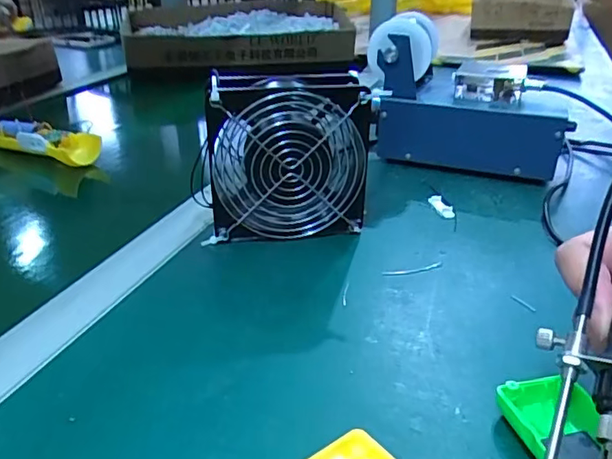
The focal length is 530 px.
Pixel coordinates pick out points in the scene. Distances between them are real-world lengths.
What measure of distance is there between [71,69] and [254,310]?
1.051m

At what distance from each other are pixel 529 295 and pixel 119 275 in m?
0.287

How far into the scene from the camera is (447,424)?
0.267 m

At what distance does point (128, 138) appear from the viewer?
104.5 centimetres

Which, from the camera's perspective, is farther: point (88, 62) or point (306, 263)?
point (88, 62)

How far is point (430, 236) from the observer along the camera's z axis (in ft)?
1.421

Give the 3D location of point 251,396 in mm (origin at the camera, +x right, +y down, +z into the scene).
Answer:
(-29, 89, 280)

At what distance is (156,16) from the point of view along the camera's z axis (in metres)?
1.137

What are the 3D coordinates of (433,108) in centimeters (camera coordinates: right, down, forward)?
(13.2, -12.6, 54.6)

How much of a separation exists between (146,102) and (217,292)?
2.299 ft

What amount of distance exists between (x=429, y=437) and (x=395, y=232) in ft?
0.672

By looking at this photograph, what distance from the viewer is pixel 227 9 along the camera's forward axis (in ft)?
3.766

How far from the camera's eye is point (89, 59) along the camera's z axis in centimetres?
116.6

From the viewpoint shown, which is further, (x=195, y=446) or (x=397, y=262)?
(x=397, y=262)

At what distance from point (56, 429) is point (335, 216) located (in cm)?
24.4

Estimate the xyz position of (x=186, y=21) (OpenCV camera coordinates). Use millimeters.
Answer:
(-237, -413, 1045)

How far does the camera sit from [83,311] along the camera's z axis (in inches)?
13.30

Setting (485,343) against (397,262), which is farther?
(397,262)

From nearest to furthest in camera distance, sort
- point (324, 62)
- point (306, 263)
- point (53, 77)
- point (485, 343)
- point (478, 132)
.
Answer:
point (485, 343), point (306, 263), point (478, 132), point (53, 77), point (324, 62)

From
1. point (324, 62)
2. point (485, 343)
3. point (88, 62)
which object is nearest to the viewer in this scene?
point (485, 343)

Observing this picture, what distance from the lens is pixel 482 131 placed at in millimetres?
628

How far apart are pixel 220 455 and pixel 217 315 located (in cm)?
10.6

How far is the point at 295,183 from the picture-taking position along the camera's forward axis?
399mm
